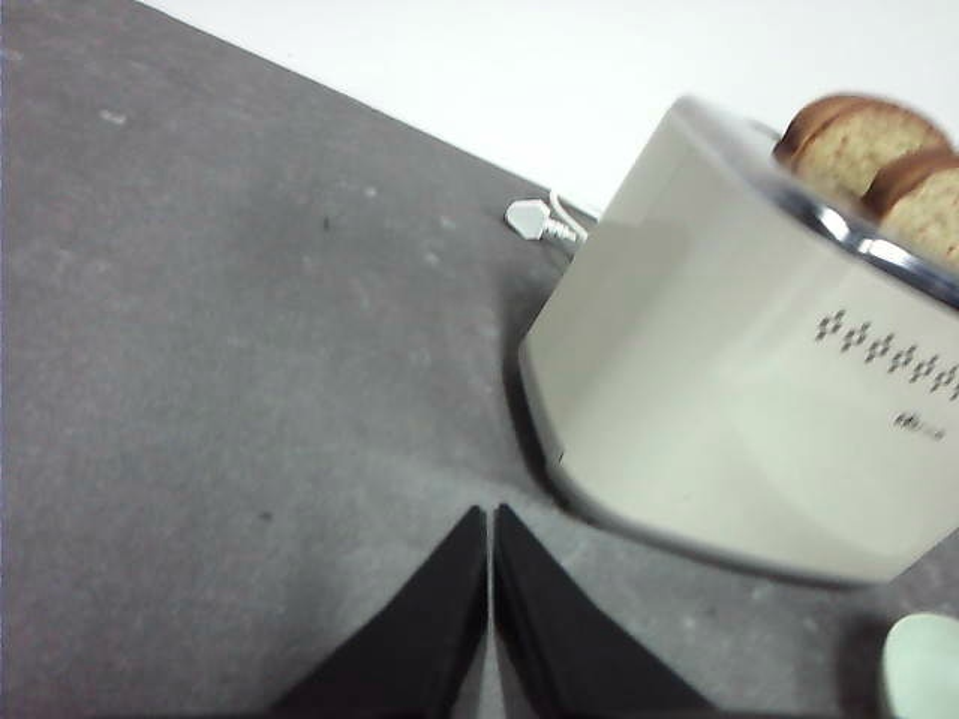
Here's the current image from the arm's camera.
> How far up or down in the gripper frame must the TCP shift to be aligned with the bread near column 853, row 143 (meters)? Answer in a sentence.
In the end effector's frame, the vertical correction needed to align with the bread near column 853, row 143 is 0.054 meters up.
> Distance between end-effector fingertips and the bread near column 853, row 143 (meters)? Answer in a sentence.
The gap between the jaw tips and the bread near column 853, row 143 is about 0.307 meters.
